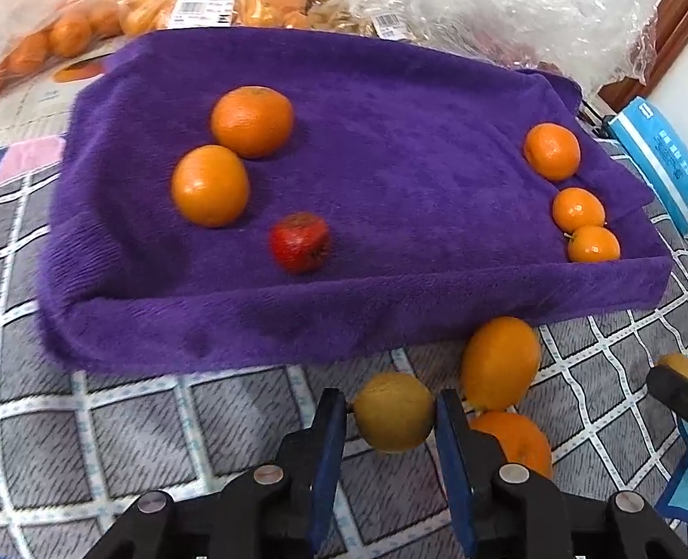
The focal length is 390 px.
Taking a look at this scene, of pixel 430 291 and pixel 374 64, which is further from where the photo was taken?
pixel 374 64

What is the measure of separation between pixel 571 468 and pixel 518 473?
103 millimetres

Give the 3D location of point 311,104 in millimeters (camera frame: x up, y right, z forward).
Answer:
(109, -23, 227)

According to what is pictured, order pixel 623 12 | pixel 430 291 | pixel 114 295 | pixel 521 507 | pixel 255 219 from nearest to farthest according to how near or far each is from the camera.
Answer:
pixel 521 507 → pixel 114 295 → pixel 430 291 → pixel 255 219 → pixel 623 12

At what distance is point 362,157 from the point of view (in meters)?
0.209

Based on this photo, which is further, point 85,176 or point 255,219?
point 255,219

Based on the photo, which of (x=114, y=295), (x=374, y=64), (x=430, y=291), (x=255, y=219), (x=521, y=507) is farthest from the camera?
(x=374, y=64)

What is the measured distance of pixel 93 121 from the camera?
0.140 m

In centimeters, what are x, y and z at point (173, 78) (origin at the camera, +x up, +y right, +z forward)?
(11.6, -10.0, 18.8)

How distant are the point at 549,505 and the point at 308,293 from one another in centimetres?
8.7

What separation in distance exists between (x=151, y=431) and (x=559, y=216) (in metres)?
0.241

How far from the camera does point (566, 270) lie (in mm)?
154

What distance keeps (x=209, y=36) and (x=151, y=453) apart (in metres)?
0.232

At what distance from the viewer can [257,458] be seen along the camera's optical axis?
0.118m

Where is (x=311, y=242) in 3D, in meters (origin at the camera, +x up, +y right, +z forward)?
(0.014, -0.012, 0.144)

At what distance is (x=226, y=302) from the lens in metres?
0.110

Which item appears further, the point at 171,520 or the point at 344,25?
the point at 344,25

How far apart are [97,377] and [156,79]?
154mm

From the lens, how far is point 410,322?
138 millimetres

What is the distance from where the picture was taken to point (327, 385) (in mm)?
139

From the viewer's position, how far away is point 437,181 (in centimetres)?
21.2

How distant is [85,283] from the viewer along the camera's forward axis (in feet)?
0.314

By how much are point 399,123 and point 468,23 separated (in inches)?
5.78
